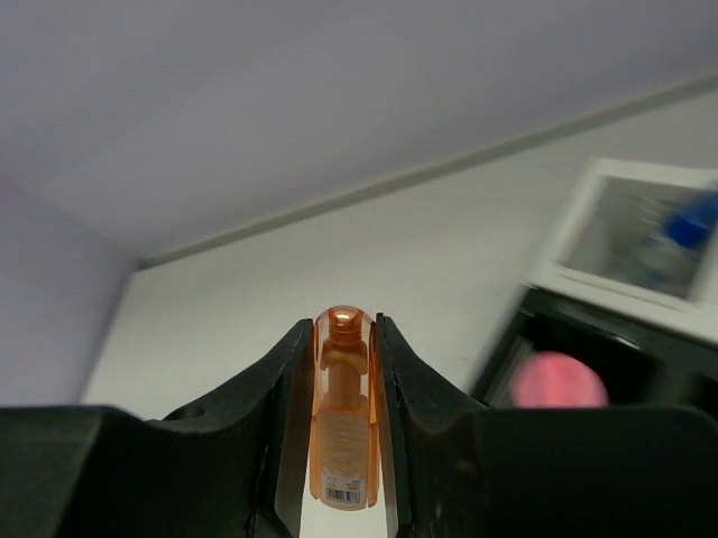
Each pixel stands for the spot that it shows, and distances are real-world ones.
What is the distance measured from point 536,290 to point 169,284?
0.65 metres

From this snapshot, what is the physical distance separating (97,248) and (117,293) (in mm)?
89

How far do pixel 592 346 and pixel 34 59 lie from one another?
0.65 m

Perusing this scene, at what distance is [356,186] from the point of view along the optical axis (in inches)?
25.51

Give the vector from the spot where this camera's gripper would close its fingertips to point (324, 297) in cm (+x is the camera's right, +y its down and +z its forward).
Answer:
(-4.0, 1.3, 40.7)

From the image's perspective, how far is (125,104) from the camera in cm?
55.9

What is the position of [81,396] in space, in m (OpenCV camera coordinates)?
(-0.463, 0.205, 0.725)

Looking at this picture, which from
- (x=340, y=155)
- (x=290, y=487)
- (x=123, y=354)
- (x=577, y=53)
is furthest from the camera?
(x=123, y=354)

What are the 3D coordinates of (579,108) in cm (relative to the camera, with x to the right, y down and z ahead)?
(25.1, -18.9, 50.5)

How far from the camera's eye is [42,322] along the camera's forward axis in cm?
70.1

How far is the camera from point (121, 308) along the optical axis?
0.80 m

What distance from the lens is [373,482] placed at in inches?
6.51

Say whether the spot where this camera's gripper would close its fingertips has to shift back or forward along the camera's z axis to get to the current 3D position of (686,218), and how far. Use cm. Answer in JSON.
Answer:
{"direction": "forward", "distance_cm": 11.2}

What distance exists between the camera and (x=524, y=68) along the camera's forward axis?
47.4cm

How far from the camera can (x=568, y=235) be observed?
289mm

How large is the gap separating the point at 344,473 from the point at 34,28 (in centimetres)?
58.4

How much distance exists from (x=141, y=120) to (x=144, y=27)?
0.455 ft

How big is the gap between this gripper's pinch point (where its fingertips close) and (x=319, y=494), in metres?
0.07

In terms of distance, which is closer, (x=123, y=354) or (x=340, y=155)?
(x=340, y=155)

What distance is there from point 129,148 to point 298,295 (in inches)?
12.79

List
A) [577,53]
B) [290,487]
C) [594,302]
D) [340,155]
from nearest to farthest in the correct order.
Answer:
[290,487] → [594,302] → [577,53] → [340,155]

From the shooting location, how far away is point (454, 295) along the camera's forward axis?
0.46 meters

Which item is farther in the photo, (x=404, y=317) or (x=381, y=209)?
(x=381, y=209)

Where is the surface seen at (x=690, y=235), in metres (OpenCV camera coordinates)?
(0.195, -0.022, 0.260)

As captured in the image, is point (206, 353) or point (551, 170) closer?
point (551, 170)

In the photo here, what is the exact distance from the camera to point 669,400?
216mm

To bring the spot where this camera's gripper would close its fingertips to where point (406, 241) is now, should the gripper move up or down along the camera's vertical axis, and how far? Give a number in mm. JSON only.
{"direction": "up", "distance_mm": 56}
